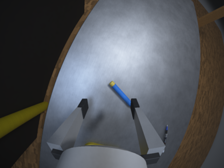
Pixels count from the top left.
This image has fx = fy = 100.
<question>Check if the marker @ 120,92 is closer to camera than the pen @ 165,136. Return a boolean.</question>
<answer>true</answer>
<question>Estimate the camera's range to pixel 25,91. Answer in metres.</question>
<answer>I'd say 0.531 m.</answer>
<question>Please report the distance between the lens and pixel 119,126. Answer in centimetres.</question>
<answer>Its depth is about 26.0 cm.</answer>
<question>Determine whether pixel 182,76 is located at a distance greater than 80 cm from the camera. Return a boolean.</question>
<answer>false</answer>
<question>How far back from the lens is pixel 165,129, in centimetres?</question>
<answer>The depth is 29.5 cm.</answer>
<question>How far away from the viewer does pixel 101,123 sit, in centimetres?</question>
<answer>It's roughly 24.9 cm from the lens.</answer>
